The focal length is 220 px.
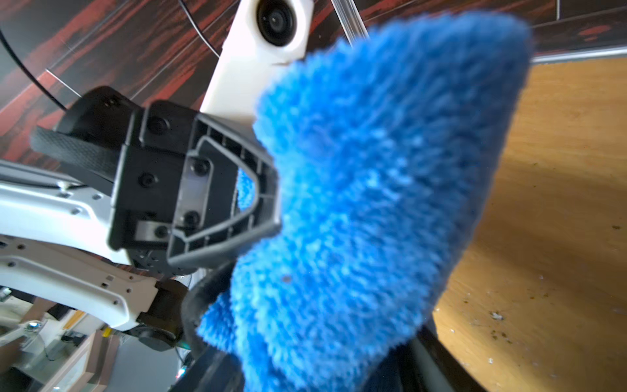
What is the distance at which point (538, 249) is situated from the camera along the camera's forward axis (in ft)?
0.759

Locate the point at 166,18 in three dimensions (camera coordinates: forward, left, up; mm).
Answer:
(517, 346, 390)

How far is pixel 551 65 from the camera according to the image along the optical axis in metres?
0.363

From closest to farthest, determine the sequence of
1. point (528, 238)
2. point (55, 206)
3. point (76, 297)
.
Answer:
point (55, 206), point (528, 238), point (76, 297)

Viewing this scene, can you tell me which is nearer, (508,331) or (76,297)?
(508,331)

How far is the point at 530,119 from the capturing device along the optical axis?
327 millimetres

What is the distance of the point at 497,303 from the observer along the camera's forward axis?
223mm

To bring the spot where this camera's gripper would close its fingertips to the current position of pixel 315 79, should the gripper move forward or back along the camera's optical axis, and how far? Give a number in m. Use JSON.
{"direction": "back", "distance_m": 0.051}

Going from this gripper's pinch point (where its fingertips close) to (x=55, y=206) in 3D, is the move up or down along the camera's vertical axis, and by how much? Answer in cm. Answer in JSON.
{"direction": "up", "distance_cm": 4.2}

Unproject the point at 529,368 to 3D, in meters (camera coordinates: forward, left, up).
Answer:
(0.187, -0.186, -0.138)

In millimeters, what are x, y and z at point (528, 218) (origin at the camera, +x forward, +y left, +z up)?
(253, -250, -24)

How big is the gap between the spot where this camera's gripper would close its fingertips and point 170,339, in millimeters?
361

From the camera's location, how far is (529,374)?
185mm

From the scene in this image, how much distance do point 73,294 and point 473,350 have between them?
0.452 m

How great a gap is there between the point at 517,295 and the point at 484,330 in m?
0.046

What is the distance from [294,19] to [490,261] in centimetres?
29.5

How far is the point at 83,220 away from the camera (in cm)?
18.6

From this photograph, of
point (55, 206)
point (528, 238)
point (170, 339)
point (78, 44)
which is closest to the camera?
point (55, 206)

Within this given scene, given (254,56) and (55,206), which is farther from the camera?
(55,206)

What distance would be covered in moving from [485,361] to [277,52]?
11.41 inches

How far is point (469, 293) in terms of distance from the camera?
0.242m

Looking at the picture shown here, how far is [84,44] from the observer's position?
485 millimetres

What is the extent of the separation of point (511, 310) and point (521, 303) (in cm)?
1.2

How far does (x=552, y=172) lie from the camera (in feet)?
0.879

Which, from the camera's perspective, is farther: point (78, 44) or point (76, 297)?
point (78, 44)

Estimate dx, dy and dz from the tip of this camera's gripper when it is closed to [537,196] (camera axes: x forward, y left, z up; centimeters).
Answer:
(16.6, -26.8, 5.0)

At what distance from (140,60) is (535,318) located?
0.816 meters
